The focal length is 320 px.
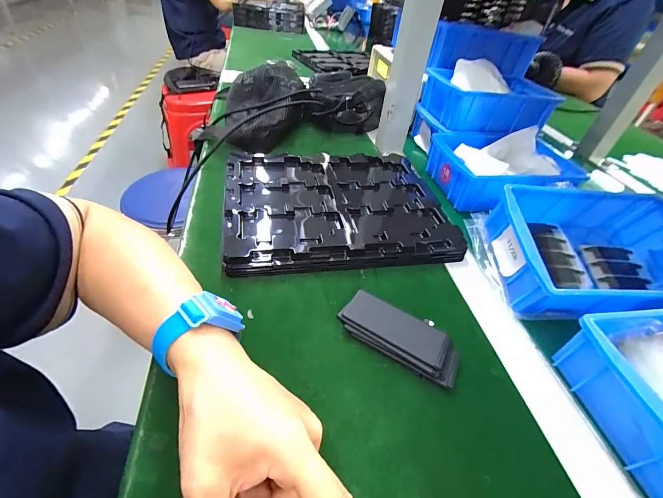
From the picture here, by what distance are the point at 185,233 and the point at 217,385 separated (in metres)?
0.232

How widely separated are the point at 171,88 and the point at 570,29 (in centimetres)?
154.0

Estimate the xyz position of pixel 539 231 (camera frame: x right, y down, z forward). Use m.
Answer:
(0.248, -0.021, 0.375)

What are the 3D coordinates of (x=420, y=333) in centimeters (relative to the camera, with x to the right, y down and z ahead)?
(8.0, 7.6, 28.3)

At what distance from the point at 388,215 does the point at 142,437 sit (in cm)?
32.8

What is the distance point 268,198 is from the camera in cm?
40.3

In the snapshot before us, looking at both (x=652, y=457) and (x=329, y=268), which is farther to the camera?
(x=329, y=268)

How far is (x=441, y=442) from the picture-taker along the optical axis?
0.237 m

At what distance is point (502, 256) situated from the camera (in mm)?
359

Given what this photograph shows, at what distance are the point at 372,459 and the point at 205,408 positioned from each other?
0.412ft

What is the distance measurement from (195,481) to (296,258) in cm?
20.3

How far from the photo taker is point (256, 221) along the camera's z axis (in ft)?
1.199

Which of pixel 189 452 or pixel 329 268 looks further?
pixel 329 268

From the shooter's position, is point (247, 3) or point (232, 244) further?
point (247, 3)

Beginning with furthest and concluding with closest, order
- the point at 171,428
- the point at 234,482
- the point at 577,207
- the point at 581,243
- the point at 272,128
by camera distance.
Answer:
the point at 272,128 → the point at 581,243 → the point at 577,207 → the point at 171,428 → the point at 234,482

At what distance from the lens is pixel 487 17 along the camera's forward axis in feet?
1.955

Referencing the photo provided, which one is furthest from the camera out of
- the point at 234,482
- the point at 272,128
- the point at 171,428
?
the point at 272,128

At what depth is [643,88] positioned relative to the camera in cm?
57.0

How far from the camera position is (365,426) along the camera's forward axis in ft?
0.776

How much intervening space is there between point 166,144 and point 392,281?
1.567 metres

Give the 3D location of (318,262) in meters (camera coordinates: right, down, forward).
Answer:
(-0.014, 0.014, 0.338)

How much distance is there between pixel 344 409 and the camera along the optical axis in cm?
24.3

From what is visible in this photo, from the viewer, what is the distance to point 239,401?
17.7 cm
